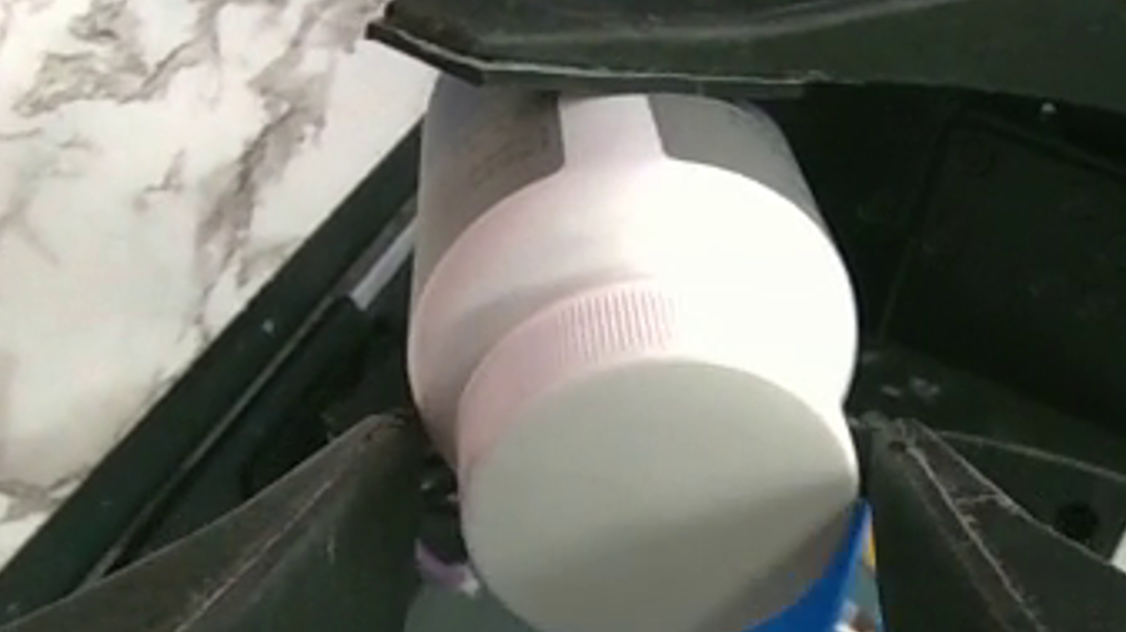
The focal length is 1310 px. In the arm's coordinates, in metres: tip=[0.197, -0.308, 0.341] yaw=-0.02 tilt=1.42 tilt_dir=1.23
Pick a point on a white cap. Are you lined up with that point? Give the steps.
White cap: pixel (656, 439)
Where the gripper would land, going straight down: left of the image
Gap right in the image ≈ -0.024 m, ignoring height (the point only appears right of the landing spot because of the viewpoint)
Gap up in the image ≈ -0.006 m
Image right, in the arm's axes = (cos(yaw), sin(yaw)) = (cos(-0.02), sin(-0.02)) = (1.000, -0.020)
Image up, in the arm's axes = (-sin(yaw), cos(yaw)) = (0.020, 1.000)
Move = gap right × image right + gap up × image up = -0.024 × (1.000, -0.020) + (-0.006) × (0.020, 1.000) = (-0.024, -0.006) m
New position = tip + move = (0.197, -0.308) + (-0.024, -0.006) = (0.173, -0.314) m
Distance to move = √((-0.024)² + (-0.006)²) = 0.025 m
Lined up (within 0.02 m)? 0.025 ≥ 0.02, so no
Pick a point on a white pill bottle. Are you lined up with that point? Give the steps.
White pill bottle: pixel (633, 339)
Where the gripper would land, going straight down: left of the image
Gap right in the image ≈ -0.030 m, ignoring height (the point only appears right of the landing spot because of the viewpoint)
Gap up in the image ≈ 0.001 m
Image right, in the arm's axes = (cos(yaw), sin(yaw)) = (cos(-0.02), sin(-0.02)) = (1.000, -0.020)
Image up, in the arm's axes = (-sin(yaw), cos(yaw)) = (0.020, 1.000)
Move = gap right × image right + gap up × image up = -0.030 × (1.000, -0.020) + 0.001 × (0.020, 1.000) = (-0.030, 0.002) m
New position = tip + move = (0.197, -0.308) + (-0.030, 0.002) = (0.167, -0.306) m
Distance to move = √((-0.030)² + 0.002²) = 0.030 m
Lined up (within 0.02 m)? 0.030 ≥ 0.02, so no
